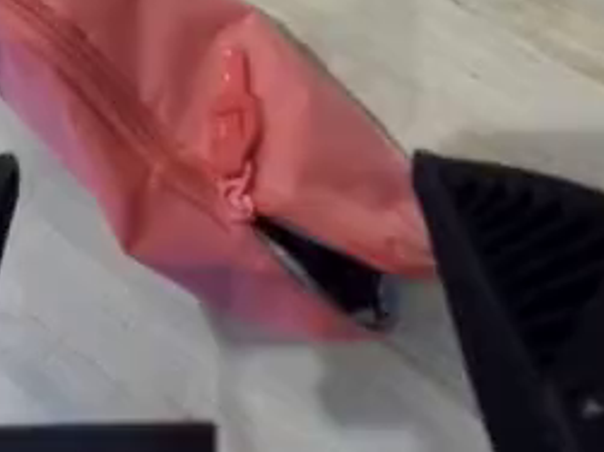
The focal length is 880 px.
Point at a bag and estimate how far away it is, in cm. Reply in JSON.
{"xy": [232, 157], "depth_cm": 30.8}
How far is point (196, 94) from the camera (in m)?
0.321
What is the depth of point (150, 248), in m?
0.316
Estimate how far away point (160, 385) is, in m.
0.381
